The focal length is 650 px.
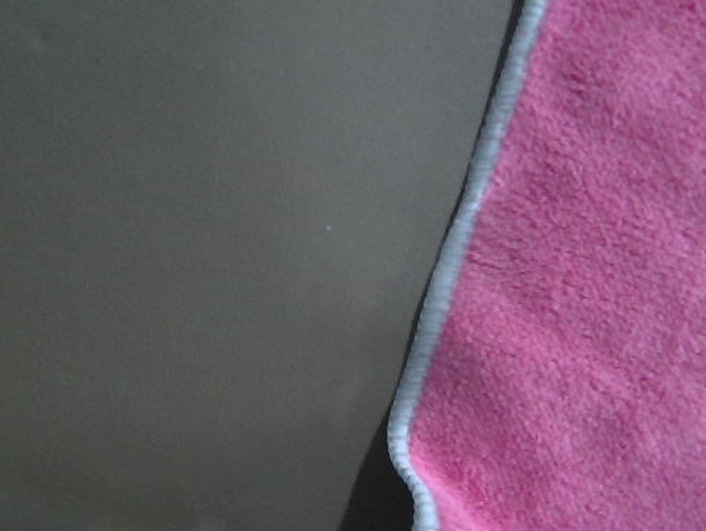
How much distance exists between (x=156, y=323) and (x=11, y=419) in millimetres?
45

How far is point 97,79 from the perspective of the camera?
0.169 meters

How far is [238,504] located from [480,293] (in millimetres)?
86

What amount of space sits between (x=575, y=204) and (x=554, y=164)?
0.012 m

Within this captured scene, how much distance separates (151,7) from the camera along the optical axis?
0.170 m

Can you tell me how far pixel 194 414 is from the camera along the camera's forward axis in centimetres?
17.0

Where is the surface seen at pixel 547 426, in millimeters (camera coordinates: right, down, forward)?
(53, 44, 178)

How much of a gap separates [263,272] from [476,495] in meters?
0.083

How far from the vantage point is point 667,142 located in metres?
0.179

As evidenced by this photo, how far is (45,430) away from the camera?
167 mm

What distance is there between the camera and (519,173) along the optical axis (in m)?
0.177

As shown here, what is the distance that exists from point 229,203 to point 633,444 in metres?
0.126

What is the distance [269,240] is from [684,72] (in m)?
0.120

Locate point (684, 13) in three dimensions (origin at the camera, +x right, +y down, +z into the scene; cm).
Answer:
(8.9, -6.8, 18.0)

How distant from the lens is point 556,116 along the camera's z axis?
0.178 m

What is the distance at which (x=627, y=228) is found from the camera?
0.178 metres

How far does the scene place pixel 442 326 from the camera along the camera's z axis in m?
0.175

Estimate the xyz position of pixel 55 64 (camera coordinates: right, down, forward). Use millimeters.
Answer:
(-76, -51, 168)
